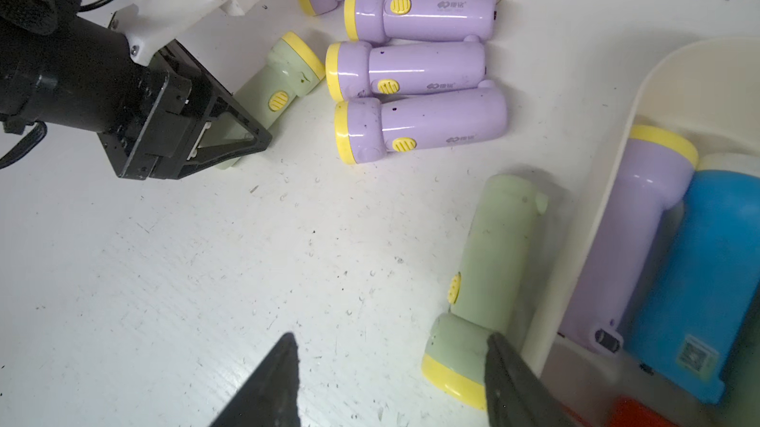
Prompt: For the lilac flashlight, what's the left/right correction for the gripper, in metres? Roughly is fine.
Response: Right by 0.13 m

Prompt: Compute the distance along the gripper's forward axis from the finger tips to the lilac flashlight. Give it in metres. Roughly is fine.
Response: Around 0.08 m

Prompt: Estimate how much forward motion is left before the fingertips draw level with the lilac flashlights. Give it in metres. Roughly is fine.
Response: Around 0.18 m

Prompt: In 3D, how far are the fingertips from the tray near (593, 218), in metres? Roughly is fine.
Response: Around 0.11 m

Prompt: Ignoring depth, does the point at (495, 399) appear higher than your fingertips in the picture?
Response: No

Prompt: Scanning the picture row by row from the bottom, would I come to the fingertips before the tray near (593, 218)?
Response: Yes

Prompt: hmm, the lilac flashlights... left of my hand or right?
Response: Right

